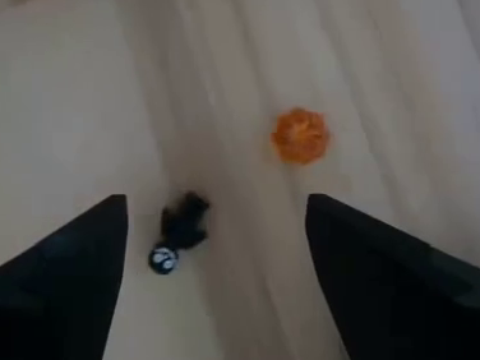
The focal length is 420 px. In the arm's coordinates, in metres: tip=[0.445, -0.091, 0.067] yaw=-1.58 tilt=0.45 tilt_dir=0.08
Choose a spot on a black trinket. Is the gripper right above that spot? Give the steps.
Black trinket: pixel (178, 236)
Spot straight below the gripper: (210, 197)
Error right in the image ≈ -0.013 m
Error up in the image ≈ -0.015 m
Image right, in the arm's axes = (cos(yaw), sin(yaw)) = (cos(-1.58), sin(-1.58)) = (-0.009, -1.000)
Image up, in the arm's axes = (-sin(yaw), cos(yaw)) = (1.000, -0.009)
Move = error right × image right + error up × image up = -0.013 × (-0.009, -1.000) + (-0.015) × (1.000, -0.009) = (-0.015, 0.013) m
Target = tip + move = (0.445, -0.091) + (-0.015, 0.013) = (0.430, -0.078) m
Distance to move = √((-0.015)² + 0.013²) = 0.01985 m
Lined up (within 0.02 m)? 0.01985 < 0.02, so yes
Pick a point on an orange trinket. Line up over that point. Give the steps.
Orange trinket: pixel (300, 137)
Spot straight below the gripper: (210, 197)
Error right in the image ≈ 0.037 m
Error up in the image ≈ 0.025 m
Image right, in the arm's axes = (cos(yaw), sin(yaw)) = (cos(-1.58), sin(-1.58)) = (-0.009, -1.000)
Image up, in the arm's axes = (-sin(yaw), cos(yaw)) = (1.000, -0.009)
Move = error right × image right + error up × image up = 0.037 × (-0.009, -1.000) + 0.025 × (1.000, -0.009) = (0.025, -0.037) m
Target = tip + move = (0.445, -0.091) + (0.025, -0.037) = (0.470, -0.128) m
Distance to move = √(0.025² + (-0.037)²) = 0.045 m
Already lined up (within 0.02 m)? 0.045 ≥ 0.02, so no
